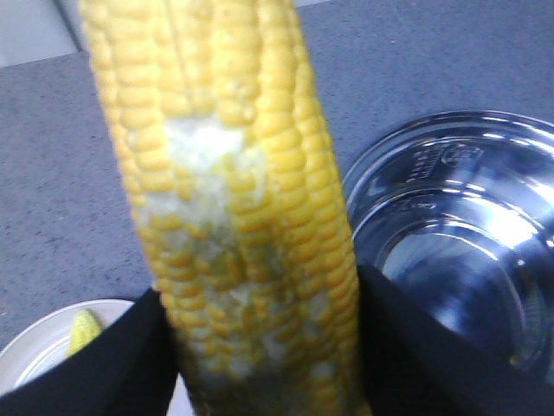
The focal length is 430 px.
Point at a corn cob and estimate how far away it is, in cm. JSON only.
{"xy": [206, 90], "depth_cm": 8.7}
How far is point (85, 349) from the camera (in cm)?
8.3
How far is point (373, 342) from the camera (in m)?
0.102
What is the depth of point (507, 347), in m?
0.352
